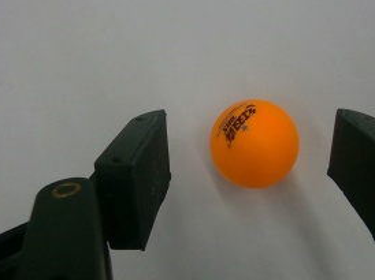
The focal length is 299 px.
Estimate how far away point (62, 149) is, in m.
0.162
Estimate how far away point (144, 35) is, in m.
0.173
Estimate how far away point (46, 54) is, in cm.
17.4
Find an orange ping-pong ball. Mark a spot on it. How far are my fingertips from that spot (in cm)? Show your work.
Where the fingertips would meet: at (253, 154), depth ≈ 11.2 cm
Orange ping-pong ball: at (254, 142), depth ≈ 12.2 cm
Ahead = object depth − fingertip depth = 12.2 − 11.2 = 1.0 cm
Right of the fingertips ≈ 0.1 cm
Down from the fingertips ≈ -0.4 cm
Distance = √(ahead² + right² + down²) = √(1.0² + 0.1² + (-0.4)²) = 1.1 cm
